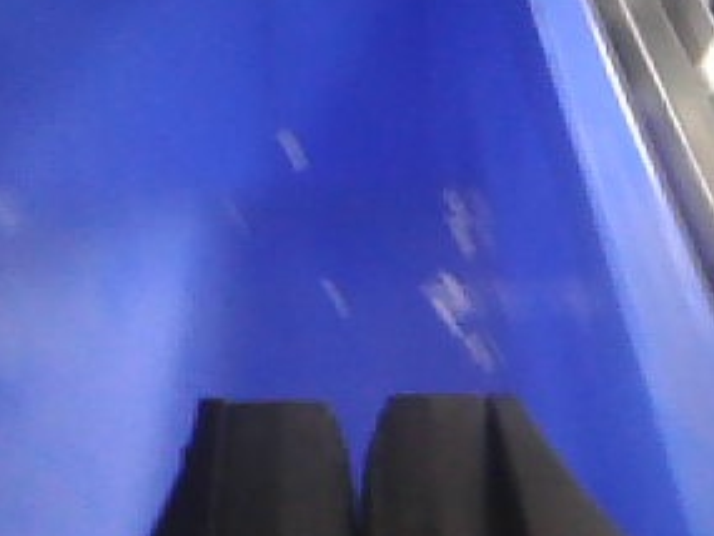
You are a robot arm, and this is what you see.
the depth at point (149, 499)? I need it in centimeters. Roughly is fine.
44
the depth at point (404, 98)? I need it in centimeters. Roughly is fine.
56
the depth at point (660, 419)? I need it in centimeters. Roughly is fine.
24
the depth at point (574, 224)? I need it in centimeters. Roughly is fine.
31
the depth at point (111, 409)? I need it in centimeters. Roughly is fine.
48
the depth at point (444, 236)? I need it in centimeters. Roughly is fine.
55
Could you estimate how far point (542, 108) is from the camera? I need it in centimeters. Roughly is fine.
35
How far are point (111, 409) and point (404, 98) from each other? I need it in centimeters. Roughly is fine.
19
